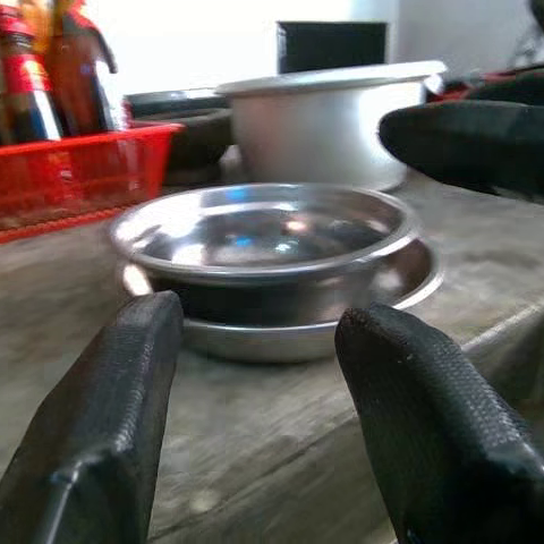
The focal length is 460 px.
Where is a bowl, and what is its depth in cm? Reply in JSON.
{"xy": [266, 254], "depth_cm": 27.8}
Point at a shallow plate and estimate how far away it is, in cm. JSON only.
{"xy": [410, 274], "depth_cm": 22.8}
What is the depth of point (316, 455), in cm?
16.2
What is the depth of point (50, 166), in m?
0.392
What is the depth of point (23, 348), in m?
0.230
